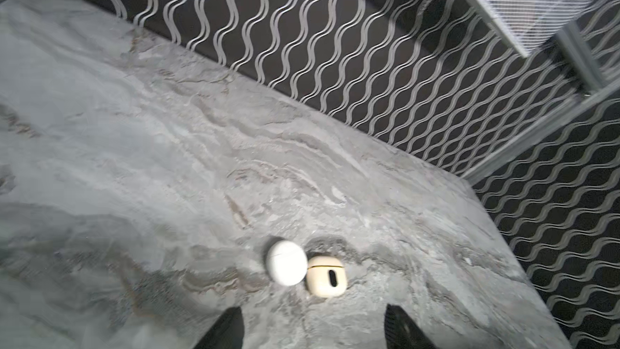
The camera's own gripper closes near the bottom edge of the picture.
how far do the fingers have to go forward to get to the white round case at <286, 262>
The white round case at <286, 262> is 14 centimeters ahead.
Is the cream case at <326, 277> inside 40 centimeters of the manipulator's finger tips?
Yes.
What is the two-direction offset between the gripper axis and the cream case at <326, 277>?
To line the gripper up with the cream case at <326, 277> in its own frame, it should move 1 centimeter to the right and 13 centimeters down.
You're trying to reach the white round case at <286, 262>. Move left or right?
Hmm, left.
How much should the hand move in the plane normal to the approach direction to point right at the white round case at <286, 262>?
The alignment correction needed for the white round case at <286, 262> in the tool frame is 3 centimeters to the left and 10 centimeters down.
